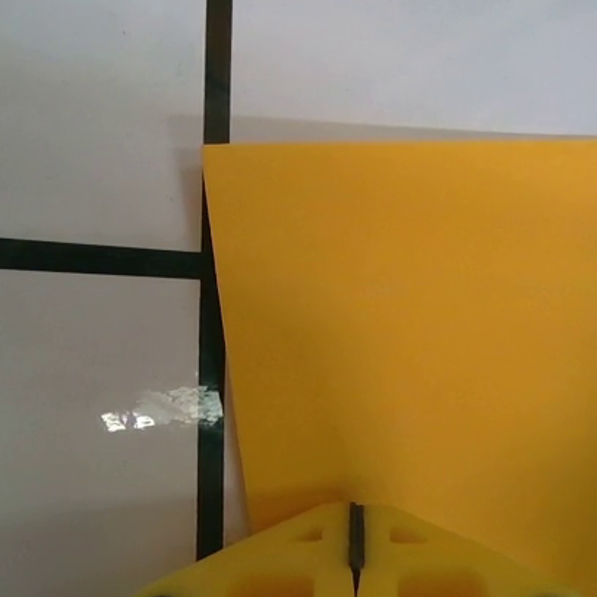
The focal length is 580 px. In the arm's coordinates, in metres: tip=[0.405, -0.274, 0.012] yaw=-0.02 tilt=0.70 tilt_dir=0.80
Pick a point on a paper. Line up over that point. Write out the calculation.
Paper: at (427, 302)
Going straight down, the gripper lands at: (348, 529)
Offset right in the image ≈ 0.015 m
Offset up in the image ≈ 0.037 m
Image right, in the arm's axes = (cos(yaw), sin(yaw)) = (cos(-0.02), sin(-0.02)) = (1.000, -0.020)
Image up, in the arm's axes = (-sin(yaw), cos(yaw)) = (0.020, 1.000)
Move = offset right × image right + offset up × image up = 0.015 × (1.000, -0.020) + 0.037 × (0.020, 1.000) = (0.016, 0.037) m
Goal = tip + move = (0.405, -0.274) + (0.016, 0.037) = (0.421, -0.237) m
Distance to move = √(0.016² + 0.037²) = 0.040 m
Already lined up (within 0.02 m)? 0.040 ≥ 0.02, so no
